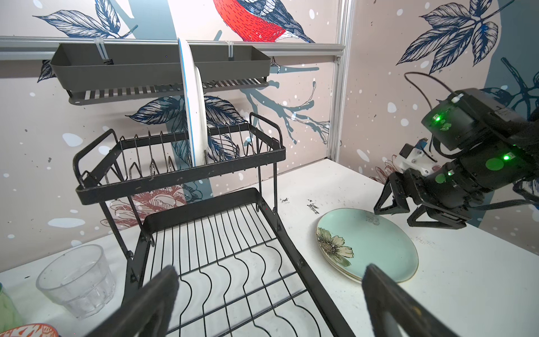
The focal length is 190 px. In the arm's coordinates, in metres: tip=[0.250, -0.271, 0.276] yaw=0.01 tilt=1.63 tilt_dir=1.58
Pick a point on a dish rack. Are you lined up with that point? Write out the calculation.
Dish rack: at (180, 175)
Going straight down, the gripper lands: below the picture
Offset right in the picture ≈ -0.109 m
Offset up in the picture ≈ 0.151 m
Picture right, in the arm's axes = (cos(yaw), sin(yaw)) = (cos(0.01), sin(0.01)) = (1.000, 0.010)
Picture up, in the arm's axes = (-sin(yaw), cos(yaw)) = (-0.010, 1.000)
Move = offset right * picture right + offset up * picture up = -0.109 * (1.000, 0.010) + 0.151 * (-0.010, 1.000) = (-0.111, 0.150) m
Goal = tip + move = (0.250, -0.271) + (-0.111, 0.150) = (0.139, -0.121) m
Length of the move = sqrt((-0.111)^2 + 0.150^2) = 0.187 m
Lined up (within 0.02 m)? 0.187 >= 0.02, so no
